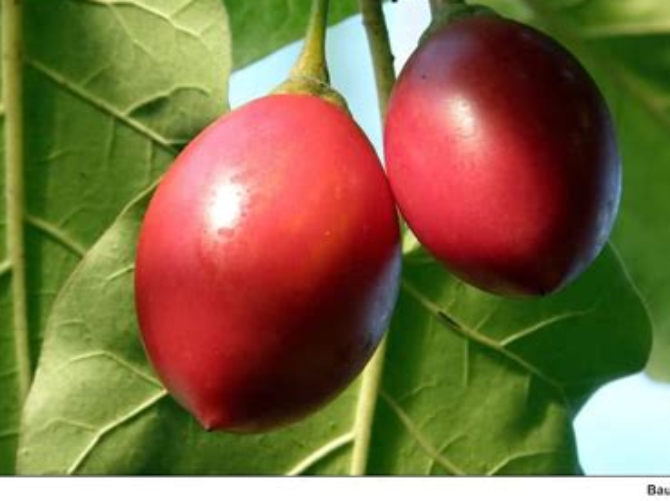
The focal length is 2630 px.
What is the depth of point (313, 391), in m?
0.454
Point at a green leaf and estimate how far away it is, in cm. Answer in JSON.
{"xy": [422, 396], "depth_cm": 57.5}
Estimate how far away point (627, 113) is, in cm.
68.4
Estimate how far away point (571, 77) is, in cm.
46.4
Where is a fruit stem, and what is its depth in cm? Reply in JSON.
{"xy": [316, 35], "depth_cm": 50.6}
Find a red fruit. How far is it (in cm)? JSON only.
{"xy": [269, 265], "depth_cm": 44.7}
